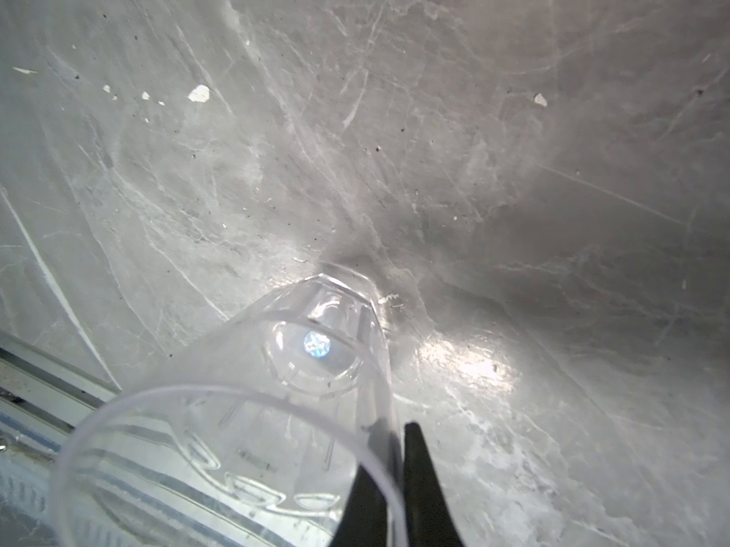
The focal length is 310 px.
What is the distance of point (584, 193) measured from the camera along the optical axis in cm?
13.0

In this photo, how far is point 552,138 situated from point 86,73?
0.26 m

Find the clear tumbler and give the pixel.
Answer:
(267, 402)

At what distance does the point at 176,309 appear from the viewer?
205mm

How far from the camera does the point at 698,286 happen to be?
12.2 cm

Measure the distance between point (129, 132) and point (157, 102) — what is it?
0.03 meters

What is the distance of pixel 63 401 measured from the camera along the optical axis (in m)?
0.24

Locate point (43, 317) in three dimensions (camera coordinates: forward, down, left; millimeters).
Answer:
(238, 28, 222)

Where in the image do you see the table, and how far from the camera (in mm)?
[551,189], 133 mm

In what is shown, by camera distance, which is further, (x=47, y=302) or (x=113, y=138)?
(x=47, y=302)

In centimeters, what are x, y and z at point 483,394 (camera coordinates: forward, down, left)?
(15.8, 6.0, -6.3)

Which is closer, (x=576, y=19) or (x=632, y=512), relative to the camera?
(x=576, y=19)

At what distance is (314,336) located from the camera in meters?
0.18

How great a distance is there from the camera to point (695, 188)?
117 mm

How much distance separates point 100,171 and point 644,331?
312 millimetres

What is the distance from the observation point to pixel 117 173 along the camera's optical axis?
0.20m

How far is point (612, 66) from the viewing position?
0.12 metres

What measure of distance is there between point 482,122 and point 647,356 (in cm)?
12.9

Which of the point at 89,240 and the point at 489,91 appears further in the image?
the point at 89,240
